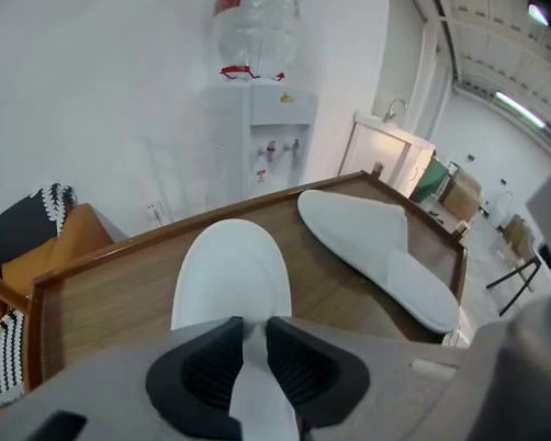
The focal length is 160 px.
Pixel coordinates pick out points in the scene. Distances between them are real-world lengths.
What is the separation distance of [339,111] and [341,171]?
19.44 inches

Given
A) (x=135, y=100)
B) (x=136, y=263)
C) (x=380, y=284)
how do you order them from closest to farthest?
(x=136, y=263) → (x=380, y=284) → (x=135, y=100)

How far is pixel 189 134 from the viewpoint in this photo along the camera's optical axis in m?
0.563

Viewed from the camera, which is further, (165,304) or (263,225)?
(263,225)

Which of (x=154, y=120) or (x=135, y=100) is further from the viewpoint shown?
(x=154, y=120)

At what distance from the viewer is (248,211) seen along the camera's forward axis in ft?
0.764

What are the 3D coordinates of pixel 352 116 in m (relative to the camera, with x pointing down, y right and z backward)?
(-0.737, 0.558, -1.058)

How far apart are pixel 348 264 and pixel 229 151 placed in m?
0.456

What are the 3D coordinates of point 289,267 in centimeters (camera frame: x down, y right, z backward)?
(5.2, 1.6, -18.3)

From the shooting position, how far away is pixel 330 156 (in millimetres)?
1166

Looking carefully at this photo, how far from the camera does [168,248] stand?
0.167 meters

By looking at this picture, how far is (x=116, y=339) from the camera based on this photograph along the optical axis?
8.6 centimetres

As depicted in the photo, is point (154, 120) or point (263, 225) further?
point (154, 120)

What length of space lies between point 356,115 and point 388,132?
252 mm

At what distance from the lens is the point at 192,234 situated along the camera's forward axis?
0.614 feet

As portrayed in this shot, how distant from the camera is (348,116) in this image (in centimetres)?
103.4

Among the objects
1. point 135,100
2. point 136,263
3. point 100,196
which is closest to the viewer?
point 136,263

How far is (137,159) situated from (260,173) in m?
0.471

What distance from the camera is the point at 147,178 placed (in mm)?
547

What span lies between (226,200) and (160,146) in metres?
0.335

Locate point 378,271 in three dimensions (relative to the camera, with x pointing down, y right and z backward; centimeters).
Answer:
(5.7, 12.1, -17.6)

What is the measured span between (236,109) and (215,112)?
0.130 meters

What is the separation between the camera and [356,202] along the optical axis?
0.211m
